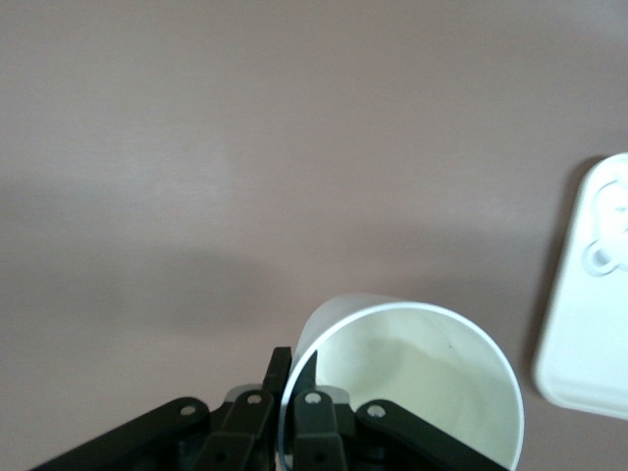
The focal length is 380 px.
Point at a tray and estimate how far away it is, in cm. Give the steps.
Location: (589, 325)
Endpoints: (579, 187), (579, 410)
Size in pixels = 410 − 187 = 223 px
Real size ≈ 19.3 cm
Depth = focal length × real size / size in pixels = 380 × 19.3 / 223 = 32.9 cm
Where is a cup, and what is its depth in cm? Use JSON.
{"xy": [412, 384], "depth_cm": 18.8}
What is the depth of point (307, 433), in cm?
9.9
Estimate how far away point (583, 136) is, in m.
0.32
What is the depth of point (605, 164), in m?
0.32
